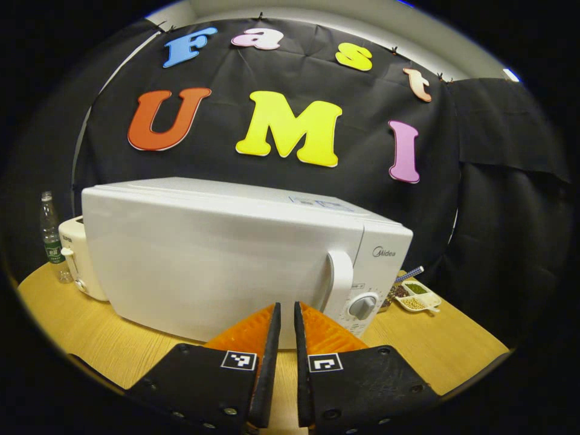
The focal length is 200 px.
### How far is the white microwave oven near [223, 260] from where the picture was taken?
16.2 centimetres, roughly.

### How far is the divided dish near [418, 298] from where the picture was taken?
36.7 centimetres, roughly.

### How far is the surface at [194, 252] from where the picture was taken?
15.7 centimetres, roughly.

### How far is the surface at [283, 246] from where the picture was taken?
16.5 centimetres, roughly.

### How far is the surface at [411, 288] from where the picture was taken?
41.8 centimetres, roughly.

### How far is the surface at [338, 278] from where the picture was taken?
15.0 centimetres, roughly.

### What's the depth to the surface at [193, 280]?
16.4 centimetres from the camera.

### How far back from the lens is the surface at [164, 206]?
Looks like 14.3 centimetres.

